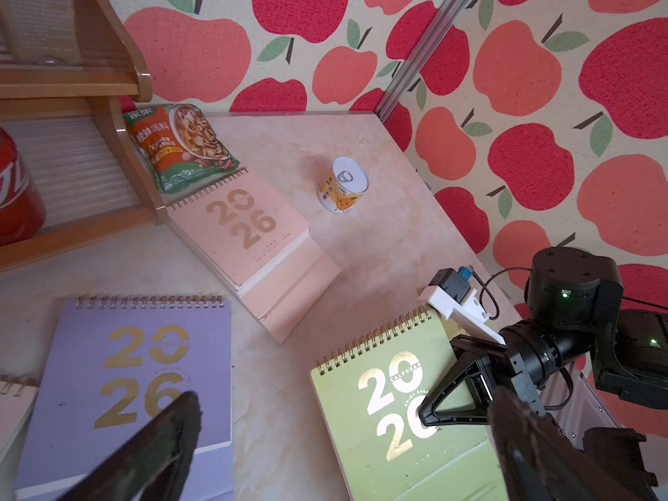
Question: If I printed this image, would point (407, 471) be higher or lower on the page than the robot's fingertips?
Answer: lower

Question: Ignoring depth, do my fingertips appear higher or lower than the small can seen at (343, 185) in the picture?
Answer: lower

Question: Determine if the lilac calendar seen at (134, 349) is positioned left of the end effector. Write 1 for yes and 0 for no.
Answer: 1

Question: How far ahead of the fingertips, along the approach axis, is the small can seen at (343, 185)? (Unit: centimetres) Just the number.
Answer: 39.9

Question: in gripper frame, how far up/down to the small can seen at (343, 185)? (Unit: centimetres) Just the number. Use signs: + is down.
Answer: 4.9

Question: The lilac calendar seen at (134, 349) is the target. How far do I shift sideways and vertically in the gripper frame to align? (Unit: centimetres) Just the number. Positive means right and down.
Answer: [-19.9, 12.4]

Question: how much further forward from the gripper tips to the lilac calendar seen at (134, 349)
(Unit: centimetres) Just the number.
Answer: 13.9

